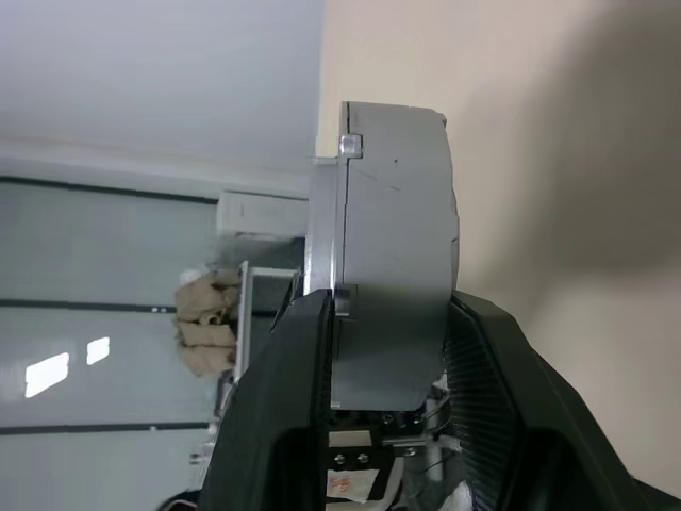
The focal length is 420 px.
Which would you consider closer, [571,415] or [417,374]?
[571,415]

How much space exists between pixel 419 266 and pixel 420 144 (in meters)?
0.031

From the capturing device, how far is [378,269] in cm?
8.9

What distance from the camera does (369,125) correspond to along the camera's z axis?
10.5cm

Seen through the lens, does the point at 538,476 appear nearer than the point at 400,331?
Yes

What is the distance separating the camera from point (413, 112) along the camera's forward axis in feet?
0.362

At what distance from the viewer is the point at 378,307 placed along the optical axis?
8.9 centimetres

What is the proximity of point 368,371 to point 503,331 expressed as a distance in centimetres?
3.4

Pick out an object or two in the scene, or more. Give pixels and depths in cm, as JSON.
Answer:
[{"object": "lid", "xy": [325, 256], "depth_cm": 9.7}]

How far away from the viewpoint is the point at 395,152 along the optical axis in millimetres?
98

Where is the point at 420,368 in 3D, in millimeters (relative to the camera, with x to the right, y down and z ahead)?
(19, 25, 96)

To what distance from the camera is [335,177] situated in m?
0.101

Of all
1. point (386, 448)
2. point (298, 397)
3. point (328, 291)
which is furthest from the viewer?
point (386, 448)

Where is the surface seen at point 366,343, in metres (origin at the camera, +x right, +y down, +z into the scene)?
(0.007, 0.019, 0.092)

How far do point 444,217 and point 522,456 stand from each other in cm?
4.9

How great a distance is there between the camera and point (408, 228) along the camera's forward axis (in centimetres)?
9.1

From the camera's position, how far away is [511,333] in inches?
2.87
